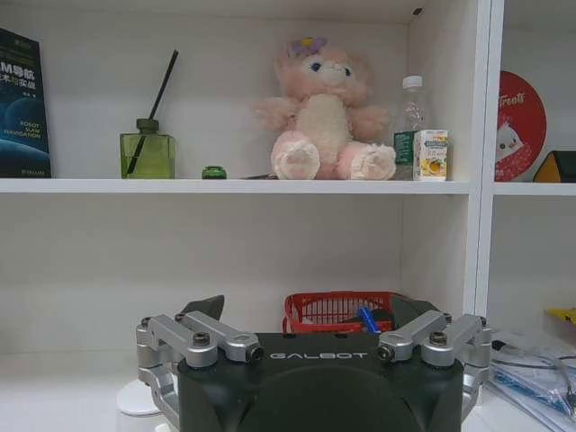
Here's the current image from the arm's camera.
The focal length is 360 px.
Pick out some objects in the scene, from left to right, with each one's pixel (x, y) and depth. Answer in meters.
- dark blue book: [23, 134], 0.623 m
- white round lid: [135, 399], 0.398 m
- green glass bottle: [147, 154], 0.665 m
- red plastic basket: [316, 311], 0.746 m
- pink plush toy: [323, 126], 0.597 m
- clear plastic bottle: [410, 118], 0.594 m
- white round lid: [416, 81], 0.595 m
- small juice carton: [430, 146], 0.543 m
- clear plastic bag: [541, 381], 0.548 m

